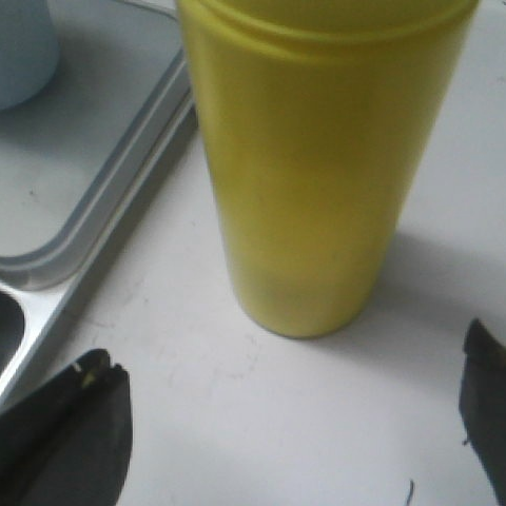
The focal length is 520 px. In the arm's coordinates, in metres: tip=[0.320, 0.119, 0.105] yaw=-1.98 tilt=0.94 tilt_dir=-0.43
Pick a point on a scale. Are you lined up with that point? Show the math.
Scale: at (46, 171)
Going straight down, the gripper lands at: (292, 460)
Gap right in the image ≈ -0.095 m
Gap up in the image ≈ 0.101 m
Image right, in the arm's axes = (cos(yaw), sin(yaw)) = (cos(-1.98), sin(-1.98)) = (-0.398, -0.917)
Image up, in the arm's axes = (-sin(yaw), cos(yaw)) = (0.917, -0.398)
Move = gap right × image right + gap up × image up = -0.095 × (-0.398, -0.917) + 0.101 × (0.917, -0.398) = (0.130, 0.047) m
Goal = tip + move = (0.320, 0.119) + (0.130, 0.047) = (0.450, 0.166) m
Distance to move = √(0.130² + 0.047²) = 0.138 m
Lined up (within 0.02 m)? 0.138 ≥ 0.02, so no
